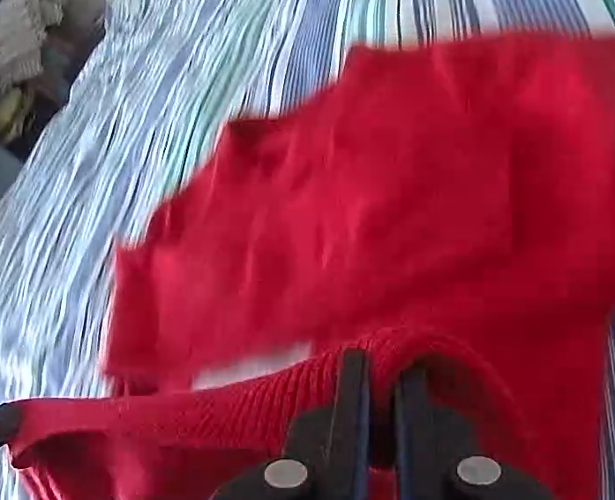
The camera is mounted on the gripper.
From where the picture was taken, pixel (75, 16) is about 2.250 m away.
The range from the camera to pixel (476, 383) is 0.129 m.
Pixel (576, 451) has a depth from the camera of 0.156 m.
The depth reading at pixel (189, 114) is 0.589 m.
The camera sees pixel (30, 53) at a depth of 2.049 m.
